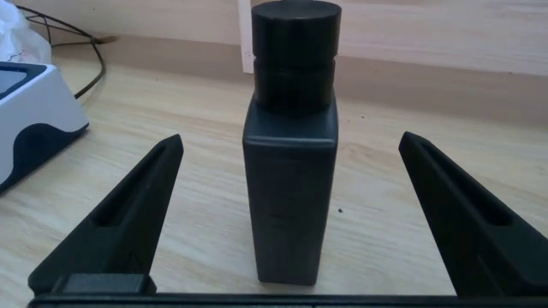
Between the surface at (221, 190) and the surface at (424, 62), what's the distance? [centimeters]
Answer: 31.9 cm.
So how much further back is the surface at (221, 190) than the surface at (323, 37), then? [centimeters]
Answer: 12.6 cm.
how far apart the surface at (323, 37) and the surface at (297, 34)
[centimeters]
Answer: 0.8 cm.
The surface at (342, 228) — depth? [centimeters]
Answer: 18.1 cm.
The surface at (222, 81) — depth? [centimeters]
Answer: 35.5 cm.
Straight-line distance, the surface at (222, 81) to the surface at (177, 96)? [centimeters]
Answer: 5.9 cm.
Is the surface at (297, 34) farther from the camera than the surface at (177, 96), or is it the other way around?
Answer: The surface at (177, 96).
